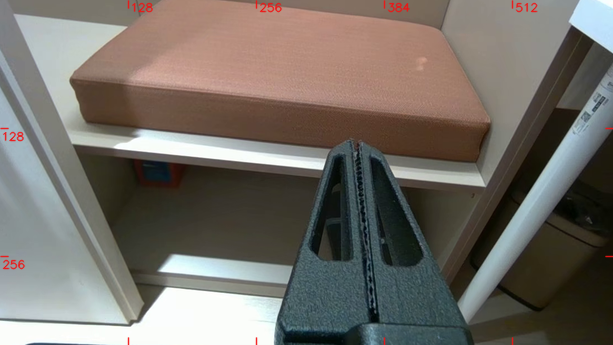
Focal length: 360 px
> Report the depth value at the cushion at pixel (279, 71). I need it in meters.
0.62 metres
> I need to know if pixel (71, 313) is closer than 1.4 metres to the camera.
Yes
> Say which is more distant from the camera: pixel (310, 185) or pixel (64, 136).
Pixel (310, 185)
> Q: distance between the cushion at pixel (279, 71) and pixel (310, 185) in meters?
0.46 metres
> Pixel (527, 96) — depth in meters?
0.48 metres
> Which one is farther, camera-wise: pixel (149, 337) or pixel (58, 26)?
Pixel (58, 26)
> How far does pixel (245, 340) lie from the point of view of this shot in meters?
0.78 metres
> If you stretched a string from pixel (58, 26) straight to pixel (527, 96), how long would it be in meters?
1.04 metres
